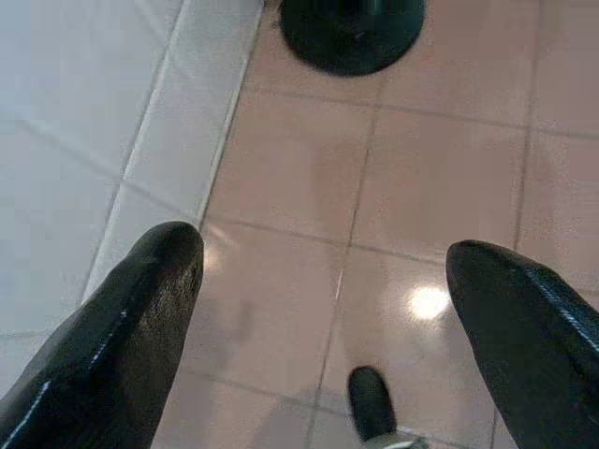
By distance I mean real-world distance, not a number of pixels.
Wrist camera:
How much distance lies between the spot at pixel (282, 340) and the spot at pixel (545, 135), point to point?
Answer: Looks like 62.6 centimeters.
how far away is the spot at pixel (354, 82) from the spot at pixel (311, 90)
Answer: Roughly 9.3 centimeters.
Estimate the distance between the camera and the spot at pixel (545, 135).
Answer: Somewhere near 72.0 centimeters.
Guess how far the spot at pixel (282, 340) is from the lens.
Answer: About 68.3 centimeters.
